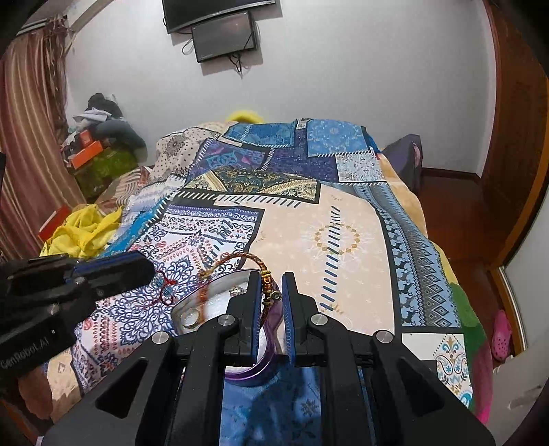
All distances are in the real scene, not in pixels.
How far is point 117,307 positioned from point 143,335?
59 millimetres

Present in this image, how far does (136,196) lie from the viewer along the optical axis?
0.64 meters

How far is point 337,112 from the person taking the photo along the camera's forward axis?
1.20 metres

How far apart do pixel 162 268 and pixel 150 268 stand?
0.543 ft

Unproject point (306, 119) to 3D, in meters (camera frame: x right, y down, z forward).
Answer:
(0.148, -0.410, 0.727)

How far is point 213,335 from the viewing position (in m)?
0.07

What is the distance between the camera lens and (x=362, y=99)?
43.38 inches

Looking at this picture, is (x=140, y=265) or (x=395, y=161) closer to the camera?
(x=140, y=265)

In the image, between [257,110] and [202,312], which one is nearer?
[202,312]

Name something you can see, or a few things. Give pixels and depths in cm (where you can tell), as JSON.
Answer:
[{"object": "purple heart-shaped jewelry box", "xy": [264, 364], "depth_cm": 12.4}, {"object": "ring", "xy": [190, 321]}]

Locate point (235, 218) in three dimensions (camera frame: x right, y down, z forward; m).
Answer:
(-0.046, -0.013, 0.300)

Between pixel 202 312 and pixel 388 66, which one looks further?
pixel 388 66

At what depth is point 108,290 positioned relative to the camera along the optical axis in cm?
8.2

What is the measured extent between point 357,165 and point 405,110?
3.573ft

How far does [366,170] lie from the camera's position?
0.51m

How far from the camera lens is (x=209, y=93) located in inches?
47.79

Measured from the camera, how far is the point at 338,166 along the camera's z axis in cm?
55.4

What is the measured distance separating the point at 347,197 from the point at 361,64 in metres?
1.24
